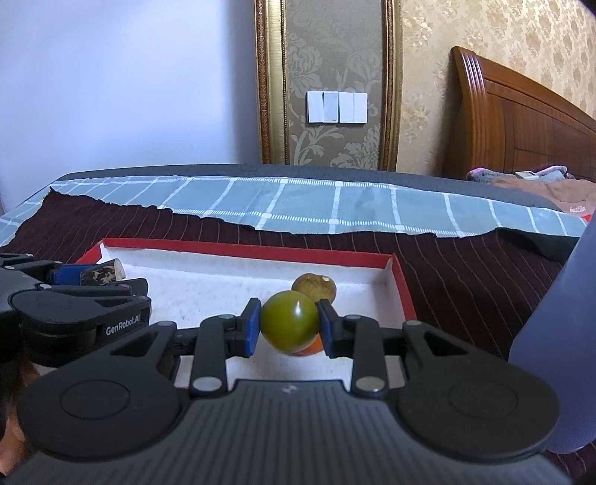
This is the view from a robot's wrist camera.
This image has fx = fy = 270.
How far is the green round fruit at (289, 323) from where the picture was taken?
0.122 metres.

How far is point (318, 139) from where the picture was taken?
0.754 metres.

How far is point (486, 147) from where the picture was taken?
0.714 metres.

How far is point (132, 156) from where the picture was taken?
0.806 metres.

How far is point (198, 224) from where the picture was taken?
0.356 metres.

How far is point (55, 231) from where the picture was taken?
0.356 metres.

